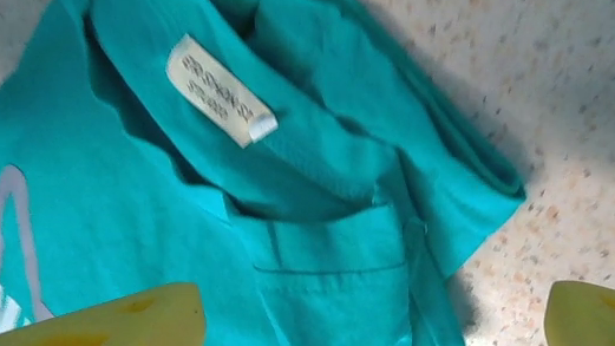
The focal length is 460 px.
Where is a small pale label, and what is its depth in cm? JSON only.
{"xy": [220, 91], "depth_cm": 15.8}
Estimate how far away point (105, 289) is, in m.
0.192
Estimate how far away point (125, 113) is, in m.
0.178
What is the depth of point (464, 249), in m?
0.147
